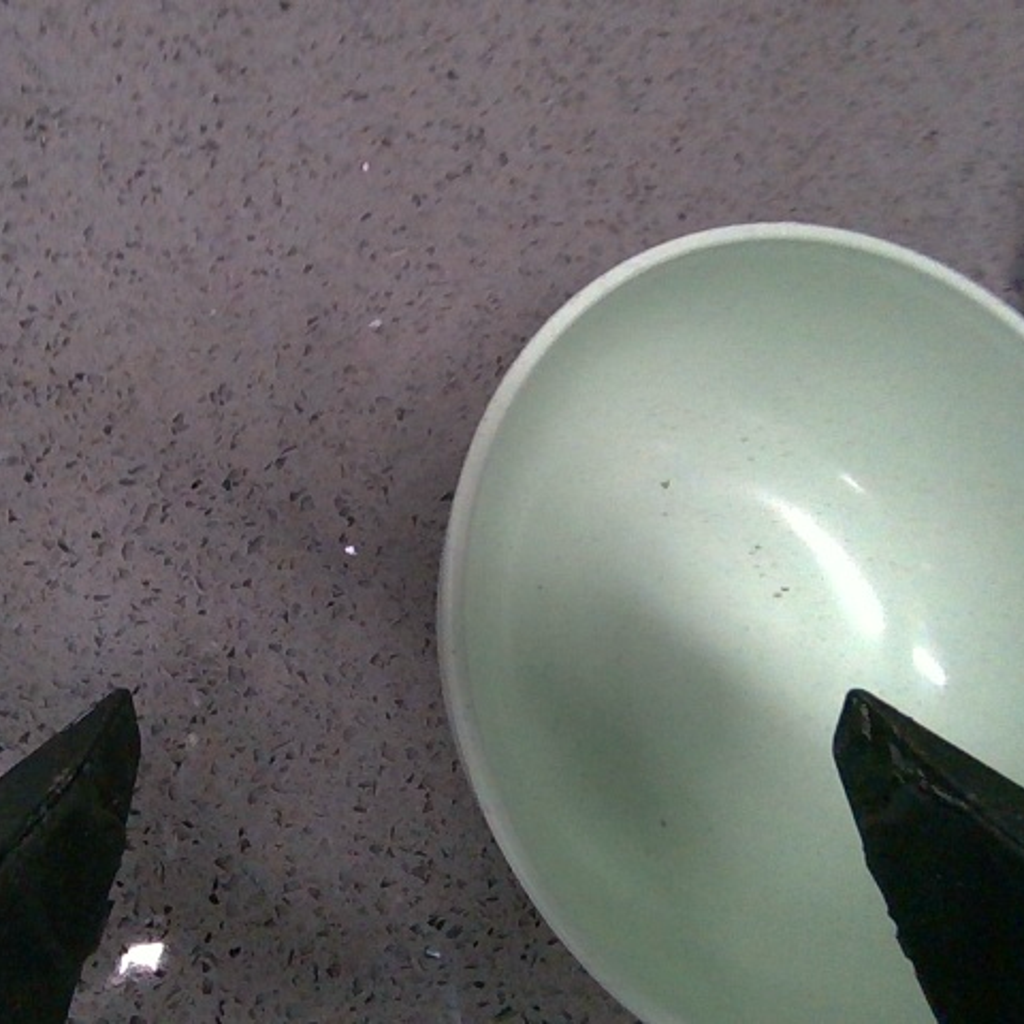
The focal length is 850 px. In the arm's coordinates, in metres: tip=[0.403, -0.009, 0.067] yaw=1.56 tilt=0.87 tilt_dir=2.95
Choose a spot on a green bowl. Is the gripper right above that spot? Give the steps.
Green bowl: pixel (773, 478)
Going straight down, the gripper lands at: (449, 719)
Gap right in the picture: about 0.083 m
Gap up in the picture: about 0.057 m
Picture right, in the arm's axes = (cos(yaw), sin(yaw)) = (cos(1.56), sin(1.56)) = (0.011, 1.000)
Picture up, in the arm's axes = (-sin(yaw), cos(yaw)) = (-1.000, 0.011)
Move = gap right * picture right + gap up * picture up = 0.083 * (0.011, 1.000) + 0.057 * (-1.000, 0.011) = (-0.056, 0.084) m
Target = tip + move = (0.403, -0.009) + (-0.056, 0.084) = (0.347, 0.075) m
Length of the move = sqrt((-0.056)^2 + 0.084^2) = 0.101 m
Lined up (within 0.02 m)? 0.101 >= 0.02, so no
